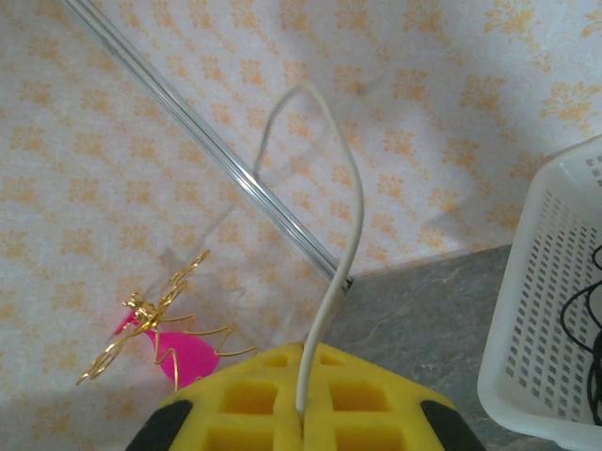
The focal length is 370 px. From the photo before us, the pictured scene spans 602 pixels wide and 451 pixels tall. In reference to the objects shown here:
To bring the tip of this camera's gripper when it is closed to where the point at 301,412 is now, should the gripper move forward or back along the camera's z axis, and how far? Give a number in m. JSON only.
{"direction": "back", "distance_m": 0.032}

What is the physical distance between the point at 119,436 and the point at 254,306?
0.32 metres

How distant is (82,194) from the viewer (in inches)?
25.85

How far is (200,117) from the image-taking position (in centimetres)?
79.3

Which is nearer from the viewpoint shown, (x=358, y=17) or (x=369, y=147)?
(x=358, y=17)

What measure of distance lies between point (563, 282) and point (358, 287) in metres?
0.46

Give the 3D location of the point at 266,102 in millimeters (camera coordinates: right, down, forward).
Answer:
(-69, -217, 667)

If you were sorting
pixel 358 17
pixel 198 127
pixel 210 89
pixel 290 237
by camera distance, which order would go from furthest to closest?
pixel 290 237 → pixel 198 127 → pixel 210 89 → pixel 358 17

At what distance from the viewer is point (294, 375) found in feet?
0.24

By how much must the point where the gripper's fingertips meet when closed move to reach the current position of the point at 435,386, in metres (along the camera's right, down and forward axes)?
(0.163, 0.171, 0.366)

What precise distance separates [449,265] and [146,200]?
1.891 ft

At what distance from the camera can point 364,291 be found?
30.38 inches

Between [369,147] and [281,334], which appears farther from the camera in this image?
[281,334]

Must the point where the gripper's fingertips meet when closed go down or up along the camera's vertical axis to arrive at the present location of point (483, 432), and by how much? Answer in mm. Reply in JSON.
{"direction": "down", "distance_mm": 181}

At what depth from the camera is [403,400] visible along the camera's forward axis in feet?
0.21

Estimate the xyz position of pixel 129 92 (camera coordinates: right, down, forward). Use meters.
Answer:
(-0.361, -0.268, 0.751)

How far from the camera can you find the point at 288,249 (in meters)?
0.86

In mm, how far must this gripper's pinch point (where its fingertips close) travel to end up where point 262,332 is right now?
714

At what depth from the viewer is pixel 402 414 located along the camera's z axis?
0.06 meters

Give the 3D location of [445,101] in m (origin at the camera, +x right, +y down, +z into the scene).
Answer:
(0.190, -0.163, 0.495)

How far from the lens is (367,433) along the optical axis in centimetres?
5.9

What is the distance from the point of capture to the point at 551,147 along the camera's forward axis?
461mm

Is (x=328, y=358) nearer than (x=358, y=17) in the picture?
Yes

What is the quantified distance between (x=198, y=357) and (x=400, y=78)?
54.5cm

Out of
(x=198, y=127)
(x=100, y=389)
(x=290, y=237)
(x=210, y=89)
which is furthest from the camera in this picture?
(x=290, y=237)

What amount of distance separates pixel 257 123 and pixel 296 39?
202mm

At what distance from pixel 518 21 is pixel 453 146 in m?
0.17
